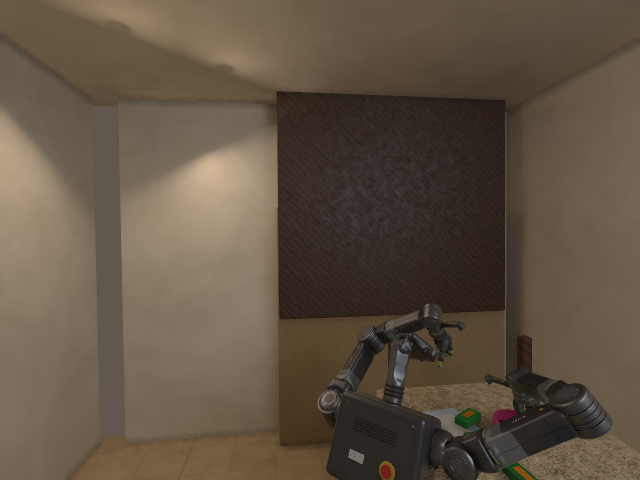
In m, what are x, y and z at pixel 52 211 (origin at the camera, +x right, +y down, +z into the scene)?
(-1.593, -0.170, 1.954)

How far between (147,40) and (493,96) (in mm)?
2249

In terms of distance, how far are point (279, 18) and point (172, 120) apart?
127.8cm

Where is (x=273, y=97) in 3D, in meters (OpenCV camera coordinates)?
(-0.334, -1.025, 2.359)

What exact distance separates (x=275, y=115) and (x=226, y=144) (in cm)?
42.9

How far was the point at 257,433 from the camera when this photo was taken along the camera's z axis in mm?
2501

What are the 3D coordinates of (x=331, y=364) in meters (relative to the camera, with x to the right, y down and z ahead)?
(0.083, 0.897, 2.364)

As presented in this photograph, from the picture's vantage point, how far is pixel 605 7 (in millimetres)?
1443

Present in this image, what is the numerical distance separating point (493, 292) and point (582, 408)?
6.030 ft

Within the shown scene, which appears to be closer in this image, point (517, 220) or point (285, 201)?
point (285, 201)

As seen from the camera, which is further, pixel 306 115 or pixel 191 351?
pixel 191 351

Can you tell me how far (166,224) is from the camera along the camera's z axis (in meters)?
2.407

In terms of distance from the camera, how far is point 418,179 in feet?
7.817

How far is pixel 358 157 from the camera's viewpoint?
91.69 inches

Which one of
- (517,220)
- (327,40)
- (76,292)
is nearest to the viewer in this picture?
(327,40)

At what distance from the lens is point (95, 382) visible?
7.802 feet

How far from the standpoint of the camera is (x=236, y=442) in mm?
2395

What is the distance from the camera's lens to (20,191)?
1.716m

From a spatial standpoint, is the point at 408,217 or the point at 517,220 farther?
the point at 517,220

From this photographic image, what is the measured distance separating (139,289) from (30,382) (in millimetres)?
785

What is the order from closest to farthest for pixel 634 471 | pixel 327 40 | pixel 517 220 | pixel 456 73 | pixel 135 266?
pixel 634 471 → pixel 327 40 → pixel 456 73 → pixel 135 266 → pixel 517 220

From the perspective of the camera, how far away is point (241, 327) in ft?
8.146

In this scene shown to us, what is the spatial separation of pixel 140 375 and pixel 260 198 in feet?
5.150
